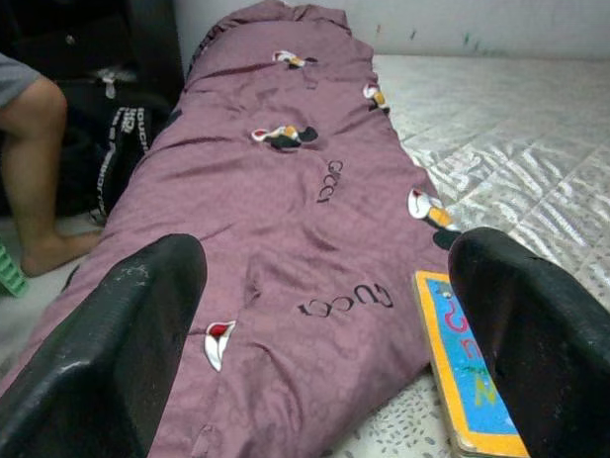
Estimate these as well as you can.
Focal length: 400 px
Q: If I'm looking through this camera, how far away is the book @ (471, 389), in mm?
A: Estimated at 342 mm.
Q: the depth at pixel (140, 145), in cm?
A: Its depth is about 109.2 cm.
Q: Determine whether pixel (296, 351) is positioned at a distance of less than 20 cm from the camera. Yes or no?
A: No
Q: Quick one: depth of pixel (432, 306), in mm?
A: It's about 408 mm away.
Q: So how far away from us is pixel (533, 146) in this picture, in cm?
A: About 80.6 cm from the camera.
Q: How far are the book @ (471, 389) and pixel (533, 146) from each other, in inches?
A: Best guess: 25.1 in.
